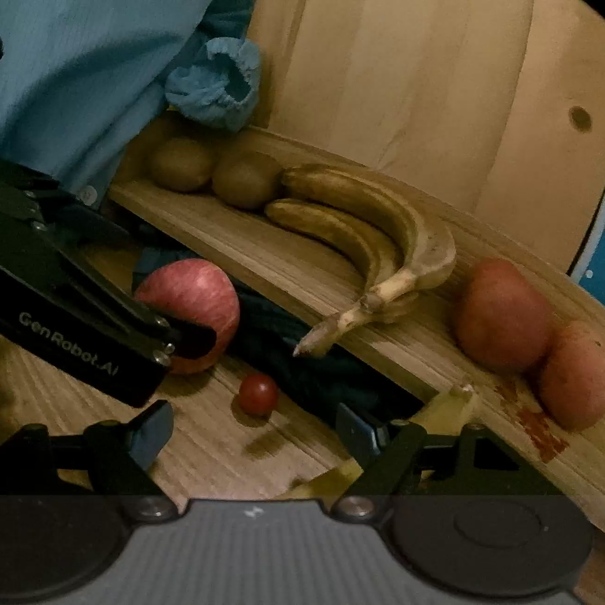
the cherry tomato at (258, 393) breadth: 0.9 in.
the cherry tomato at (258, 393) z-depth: 7.8 in.
